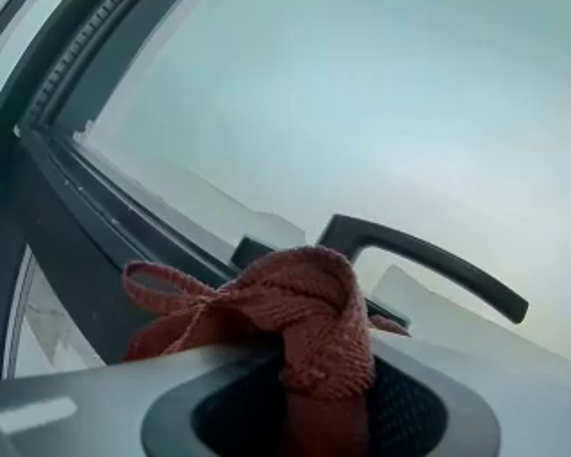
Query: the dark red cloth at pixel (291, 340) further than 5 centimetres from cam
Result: yes
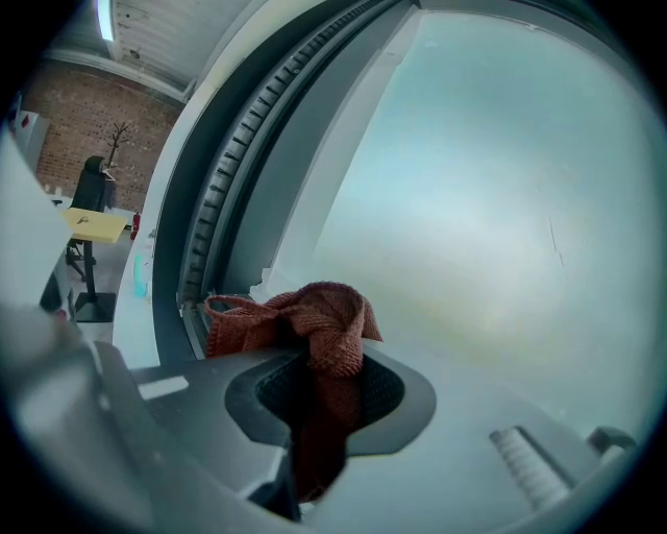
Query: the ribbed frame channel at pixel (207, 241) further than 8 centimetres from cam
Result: yes
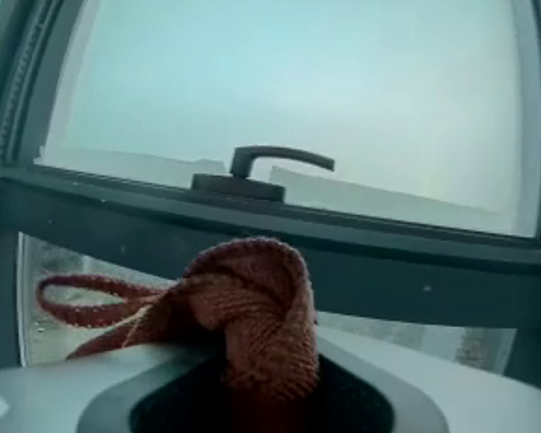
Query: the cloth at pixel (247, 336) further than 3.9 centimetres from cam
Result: yes
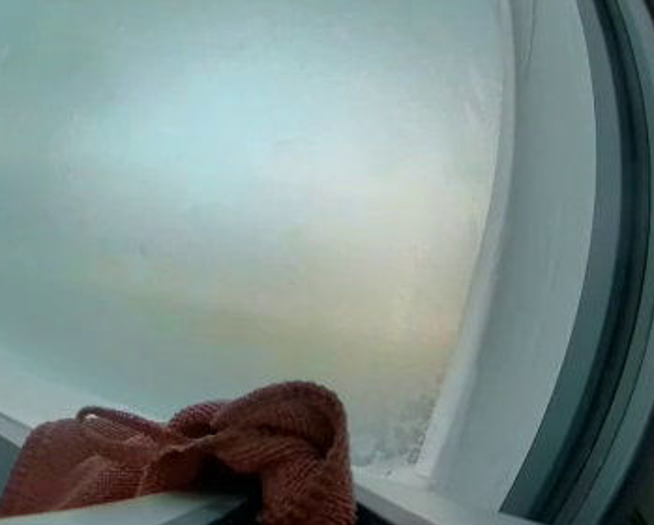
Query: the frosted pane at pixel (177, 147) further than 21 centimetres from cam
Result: no
